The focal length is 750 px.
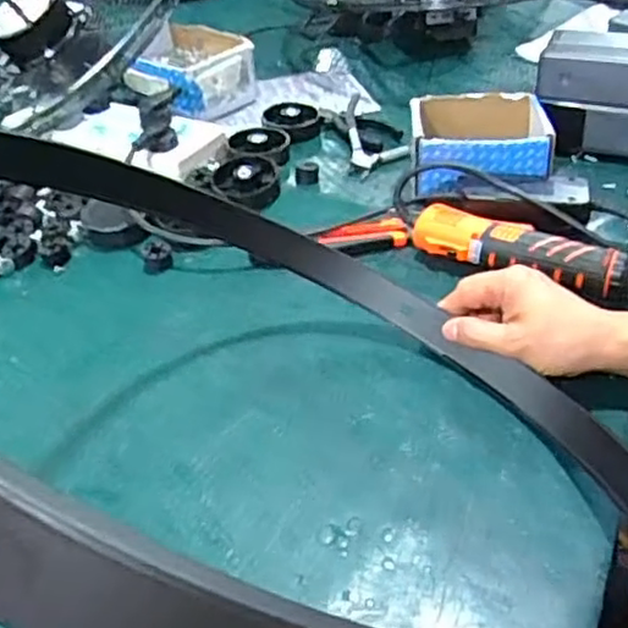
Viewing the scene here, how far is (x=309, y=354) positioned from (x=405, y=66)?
1.768 ft

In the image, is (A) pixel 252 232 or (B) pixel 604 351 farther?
(A) pixel 252 232

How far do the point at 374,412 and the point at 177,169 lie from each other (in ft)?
1.128

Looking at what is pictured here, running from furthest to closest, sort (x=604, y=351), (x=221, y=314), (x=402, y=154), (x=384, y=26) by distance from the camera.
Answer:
(x=384, y=26), (x=402, y=154), (x=221, y=314), (x=604, y=351)

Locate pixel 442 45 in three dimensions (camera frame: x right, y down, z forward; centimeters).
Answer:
(17.7, -37.0, 99.7)

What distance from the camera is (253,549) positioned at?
0.489 metres

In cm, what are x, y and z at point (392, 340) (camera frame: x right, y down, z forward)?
(6.4, 2.1, 60.7)

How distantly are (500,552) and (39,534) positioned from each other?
13.99 inches

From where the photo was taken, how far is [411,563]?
1.541 feet

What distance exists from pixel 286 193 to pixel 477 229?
22.0cm

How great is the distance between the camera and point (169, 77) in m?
0.859

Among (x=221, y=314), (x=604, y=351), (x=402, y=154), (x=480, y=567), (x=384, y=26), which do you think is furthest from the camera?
(x=384, y=26)

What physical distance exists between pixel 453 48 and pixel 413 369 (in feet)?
1.952

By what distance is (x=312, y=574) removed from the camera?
0.471m

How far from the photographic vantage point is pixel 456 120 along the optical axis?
0.768 meters

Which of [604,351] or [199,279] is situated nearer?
[604,351]

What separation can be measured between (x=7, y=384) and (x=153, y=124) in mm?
296

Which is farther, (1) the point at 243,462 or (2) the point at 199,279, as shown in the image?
(2) the point at 199,279

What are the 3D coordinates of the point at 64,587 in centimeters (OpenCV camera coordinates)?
(-5.4, 5.9, 17.8)

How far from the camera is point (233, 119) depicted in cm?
91.1

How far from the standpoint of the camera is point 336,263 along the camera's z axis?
1.969 ft

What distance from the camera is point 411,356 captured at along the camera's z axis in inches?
23.27

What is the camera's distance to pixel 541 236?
61.0 centimetres
